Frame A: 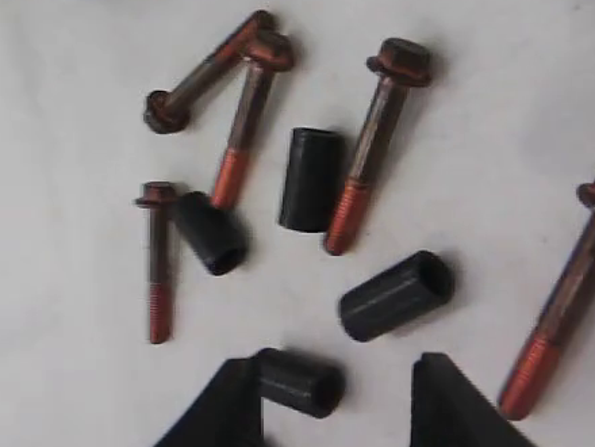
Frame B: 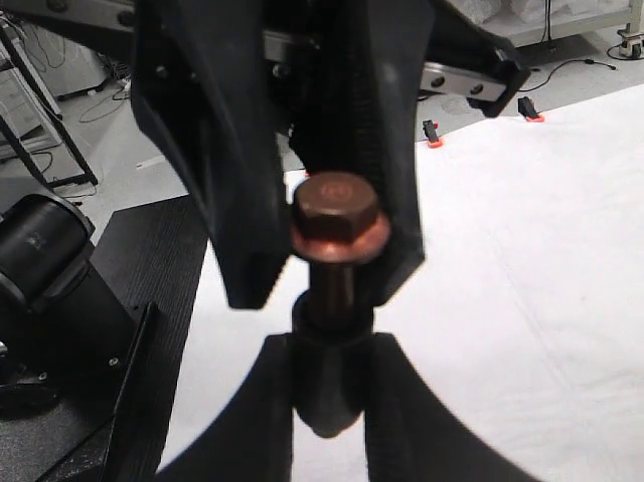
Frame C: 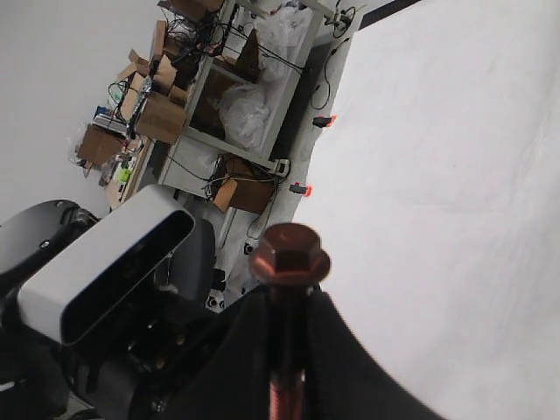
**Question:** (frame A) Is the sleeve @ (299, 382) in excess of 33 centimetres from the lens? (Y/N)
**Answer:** N.

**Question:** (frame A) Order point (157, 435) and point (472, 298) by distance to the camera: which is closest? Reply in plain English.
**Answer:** It looks like point (472, 298) is nearer.

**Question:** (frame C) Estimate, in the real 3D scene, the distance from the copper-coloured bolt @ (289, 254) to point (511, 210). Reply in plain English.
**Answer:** Somewhere around 34.1 centimetres.

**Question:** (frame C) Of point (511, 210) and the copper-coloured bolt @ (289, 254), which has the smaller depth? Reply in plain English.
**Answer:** I'd say the copper-coloured bolt @ (289, 254).

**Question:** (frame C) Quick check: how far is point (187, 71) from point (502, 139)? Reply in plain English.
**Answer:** approx 221.2 centimetres

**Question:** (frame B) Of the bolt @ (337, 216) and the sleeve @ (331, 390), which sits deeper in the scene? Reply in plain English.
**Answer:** The sleeve.

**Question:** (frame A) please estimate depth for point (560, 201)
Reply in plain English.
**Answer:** It's about 18.4 centimetres away.

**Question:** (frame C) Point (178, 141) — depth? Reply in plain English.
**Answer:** The camera is 245.1 centimetres from point (178, 141).

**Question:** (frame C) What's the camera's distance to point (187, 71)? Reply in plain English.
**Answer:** Approximately 240.2 centimetres.

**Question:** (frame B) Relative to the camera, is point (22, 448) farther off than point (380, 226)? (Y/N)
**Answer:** Y.

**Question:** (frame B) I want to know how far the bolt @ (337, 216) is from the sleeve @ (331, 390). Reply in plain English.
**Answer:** They're about 4.3 centimetres apart.

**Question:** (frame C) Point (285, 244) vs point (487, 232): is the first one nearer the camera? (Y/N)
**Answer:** Y.

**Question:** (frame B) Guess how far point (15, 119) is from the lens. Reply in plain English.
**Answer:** The depth is 316.1 centimetres.

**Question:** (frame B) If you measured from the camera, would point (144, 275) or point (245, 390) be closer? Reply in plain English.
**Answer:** Point (245, 390) sits closer.

